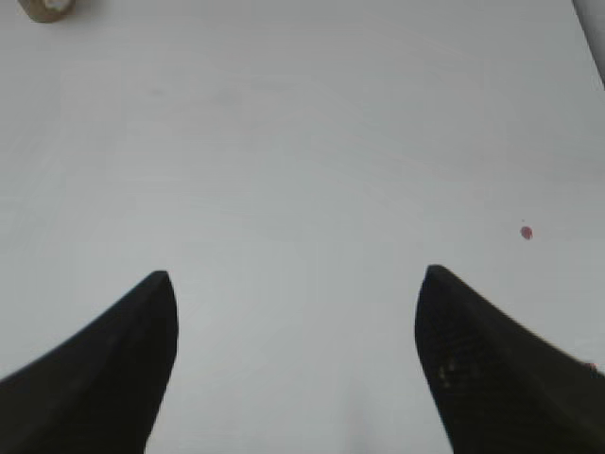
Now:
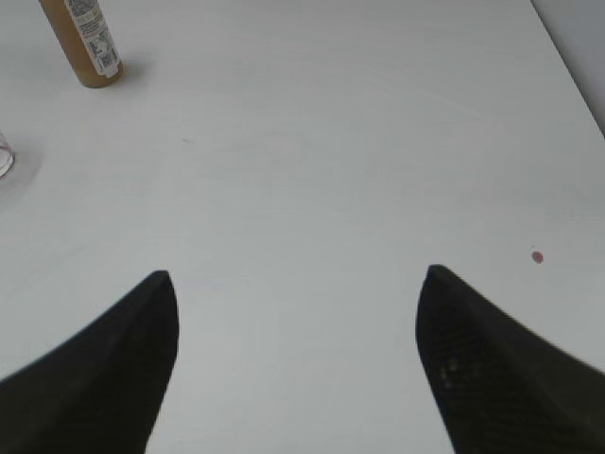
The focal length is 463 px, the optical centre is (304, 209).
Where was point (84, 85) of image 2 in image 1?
[32, 19]
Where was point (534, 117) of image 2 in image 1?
[536, 71]
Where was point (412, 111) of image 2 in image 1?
[405, 60]
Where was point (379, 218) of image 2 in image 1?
[364, 187]
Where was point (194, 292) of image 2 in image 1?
[163, 269]
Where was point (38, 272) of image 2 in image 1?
out of view
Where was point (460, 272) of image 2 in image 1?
[446, 250]
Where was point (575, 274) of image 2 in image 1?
[564, 253]
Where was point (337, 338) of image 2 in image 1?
[315, 320]
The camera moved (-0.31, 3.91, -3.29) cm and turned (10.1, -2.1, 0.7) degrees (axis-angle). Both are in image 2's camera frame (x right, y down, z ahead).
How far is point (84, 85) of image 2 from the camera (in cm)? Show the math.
Same point in image 1: (32, 19)
Lens distortion: small
Without the rotation = (32, 19) rotated by (-10.1, 2.1, -0.7) degrees = (66, 114)
Shift in y = 114 - 85 = 29 px
Pixels from centre = 114 - 209 = -95 px
Depth = (focal length × move down - pixels from centre × move ahead) / shift = (463 × 3.91 - (-95) × (-3.29)) / 29 = (1810.33 - 312.55) / 29 = 1497.78 / 29 = 51.6 cm
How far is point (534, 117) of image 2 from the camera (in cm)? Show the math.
Same point in image 1: (536, 71)
Lens distortion: small
Without the rotation = (536, 71) rotated by (-10.1, 2.1, -0.7) degrees = (547, 152)
Shift in y = 152 - 117 = 35 px
Pixels from centre = 152 - 209 = -57 px
Depth = (focal length × move down - pixels from centre × move ahead) / shift = (463 × 3.91 - (-57) × (-3.29)) / 35 = (1810.33 - 187.53) / 35 = 1622.8 / 35 = 46.4 cm
